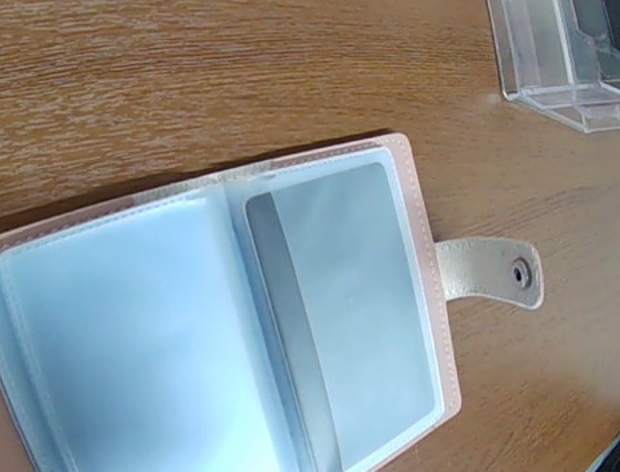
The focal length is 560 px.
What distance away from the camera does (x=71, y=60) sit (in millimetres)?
126

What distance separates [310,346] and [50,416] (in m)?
0.071

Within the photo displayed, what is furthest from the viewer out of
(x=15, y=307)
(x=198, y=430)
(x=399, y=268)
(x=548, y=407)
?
(x=548, y=407)

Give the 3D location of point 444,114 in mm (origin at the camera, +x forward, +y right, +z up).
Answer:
(209, 52, 47)

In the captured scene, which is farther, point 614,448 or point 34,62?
point 614,448

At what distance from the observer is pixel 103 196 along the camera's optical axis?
0.130 metres

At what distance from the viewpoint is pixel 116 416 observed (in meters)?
0.116

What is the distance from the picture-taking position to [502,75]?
23.8cm

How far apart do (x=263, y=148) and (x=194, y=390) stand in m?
0.070

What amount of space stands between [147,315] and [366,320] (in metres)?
0.067

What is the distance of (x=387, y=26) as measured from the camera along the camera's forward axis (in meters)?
0.194

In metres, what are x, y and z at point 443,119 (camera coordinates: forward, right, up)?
(0.208, 0.051, 0.045)

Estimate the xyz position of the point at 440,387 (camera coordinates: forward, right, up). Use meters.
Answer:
(0.186, 0.046, -0.051)

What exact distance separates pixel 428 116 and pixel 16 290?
0.153 metres

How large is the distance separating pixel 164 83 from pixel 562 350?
224mm

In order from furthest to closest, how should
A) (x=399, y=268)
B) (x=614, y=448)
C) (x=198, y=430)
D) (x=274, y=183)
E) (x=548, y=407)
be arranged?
(x=614, y=448) > (x=548, y=407) > (x=399, y=268) > (x=274, y=183) > (x=198, y=430)

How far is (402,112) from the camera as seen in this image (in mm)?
194

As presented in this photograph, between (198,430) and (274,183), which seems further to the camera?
(274,183)

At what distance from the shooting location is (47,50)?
0.122 meters

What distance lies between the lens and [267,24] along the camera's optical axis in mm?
162

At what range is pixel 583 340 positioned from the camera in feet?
0.900

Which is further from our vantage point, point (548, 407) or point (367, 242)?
point (548, 407)

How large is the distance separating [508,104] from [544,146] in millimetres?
35
